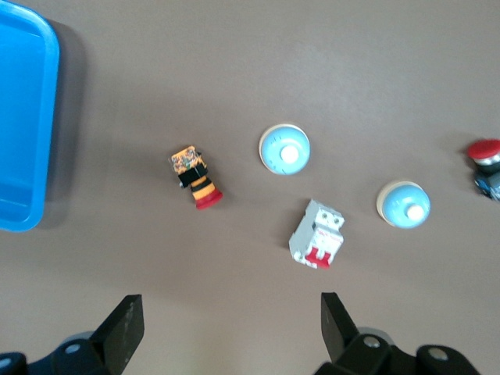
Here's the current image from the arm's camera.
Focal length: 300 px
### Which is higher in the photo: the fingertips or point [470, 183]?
In the photo, point [470, 183] appears higher than the fingertips.

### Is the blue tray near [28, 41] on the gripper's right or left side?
It's left for the blue tray near [28, 41].

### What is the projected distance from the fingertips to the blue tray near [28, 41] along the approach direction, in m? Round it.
0.20 m along the approach axis.

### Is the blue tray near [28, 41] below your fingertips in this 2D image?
No.

